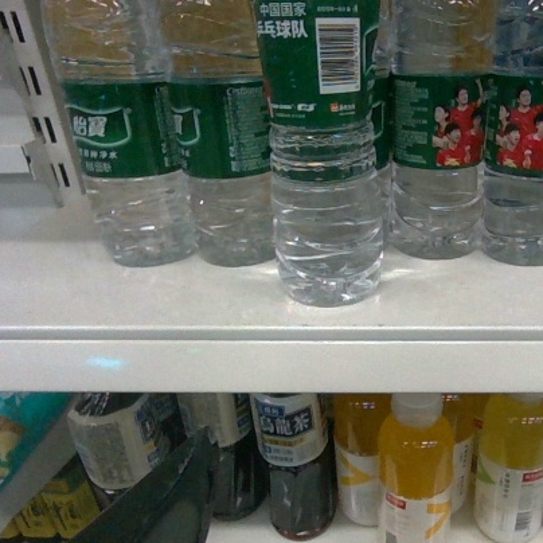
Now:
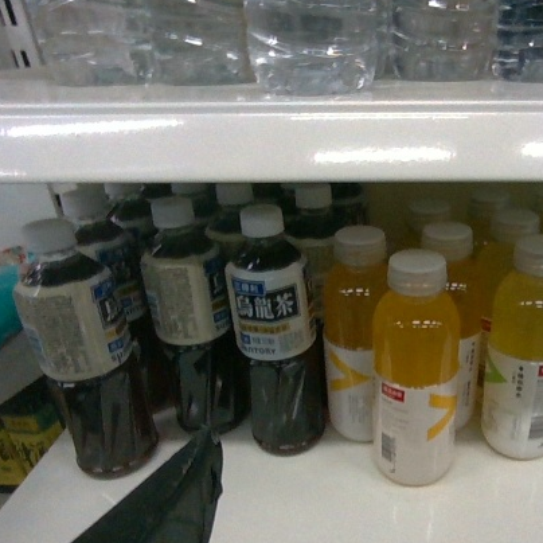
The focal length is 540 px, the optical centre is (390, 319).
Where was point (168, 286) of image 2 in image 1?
[198, 403]
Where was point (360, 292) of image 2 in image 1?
[367, 405]
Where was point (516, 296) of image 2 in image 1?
[503, 412]
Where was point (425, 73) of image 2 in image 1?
[423, 248]
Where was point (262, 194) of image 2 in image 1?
hidden
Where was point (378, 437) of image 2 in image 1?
[382, 532]
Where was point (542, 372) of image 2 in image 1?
[525, 479]
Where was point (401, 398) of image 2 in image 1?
[403, 506]
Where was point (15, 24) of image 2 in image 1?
[54, 142]
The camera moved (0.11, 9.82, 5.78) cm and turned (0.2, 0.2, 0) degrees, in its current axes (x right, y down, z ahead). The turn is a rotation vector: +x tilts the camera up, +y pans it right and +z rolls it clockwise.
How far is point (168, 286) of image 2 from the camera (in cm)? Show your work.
In image 1: (198, 403)
Lens distortion: small
Without the rotation = (198, 403) rotated by (-0.2, -0.2, 0) degrees = (196, 405)
Shift in y = 405 − 286 = 119 px
Pixels from centre = 405 − 319 = 86 px
Depth = (focal length × move down − pixels from centre × move ahead) / shift = (540 × 9.82 − 86 × 5.78) / 119 = (5302.8 − 497.08) / 119 = 4805.72 / 119 = 40.4 cm
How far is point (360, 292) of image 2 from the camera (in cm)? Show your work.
In image 1: (367, 405)
Lens distortion: small
Without the rotation = (367, 405) rotated by (-0.2, -0.2, 0) degrees = (365, 407)
Shift in y = 407 − 292 = 115 px
Pixels from centre = 407 − 319 = 88 px
Depth = (focal length × move down − pixels from centre × move ahead) / shift = (540 × 9.82 − 88 × 5.78) / 115 = (5302.8 − 508.64) / 115 = 4794.16 / 115 = 41.7 cm
